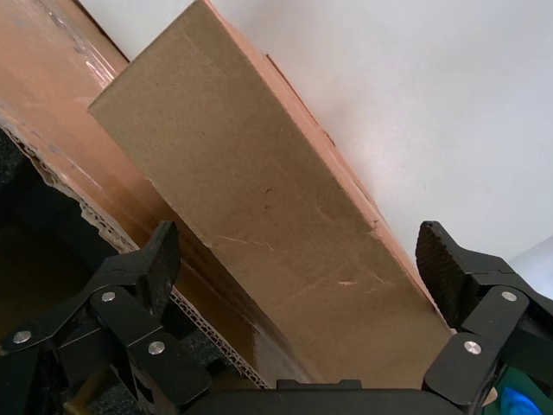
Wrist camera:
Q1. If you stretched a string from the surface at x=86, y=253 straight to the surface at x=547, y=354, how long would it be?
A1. About 45.8 cm.

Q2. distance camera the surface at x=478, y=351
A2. Approximately 8.4 cm.

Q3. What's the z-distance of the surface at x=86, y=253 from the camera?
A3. Its depth is about 44.5 cm.

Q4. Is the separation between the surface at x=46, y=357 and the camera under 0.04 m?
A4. no

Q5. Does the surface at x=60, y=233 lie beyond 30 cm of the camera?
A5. yes

